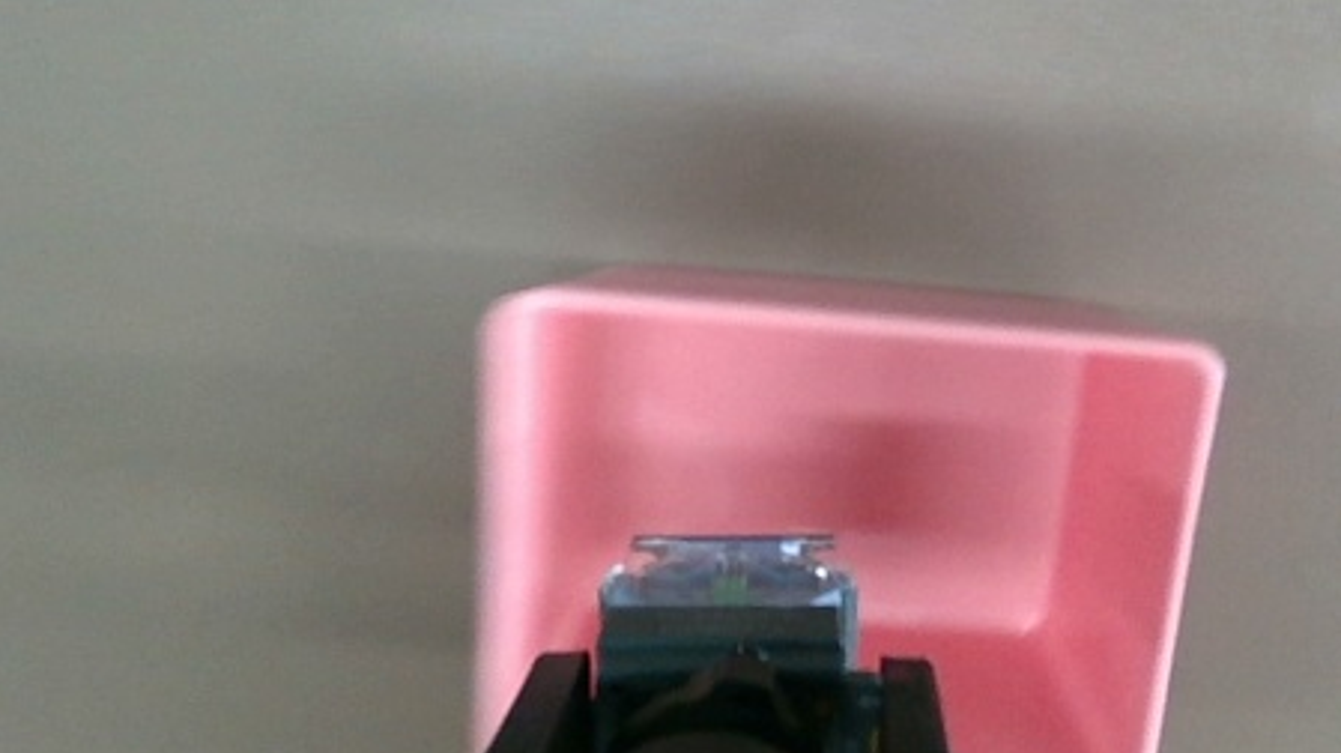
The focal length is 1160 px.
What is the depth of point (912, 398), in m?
0.303
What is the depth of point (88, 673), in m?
0.315
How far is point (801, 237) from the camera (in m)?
0.295
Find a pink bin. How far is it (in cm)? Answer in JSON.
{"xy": [999, 452], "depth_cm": 30.8}
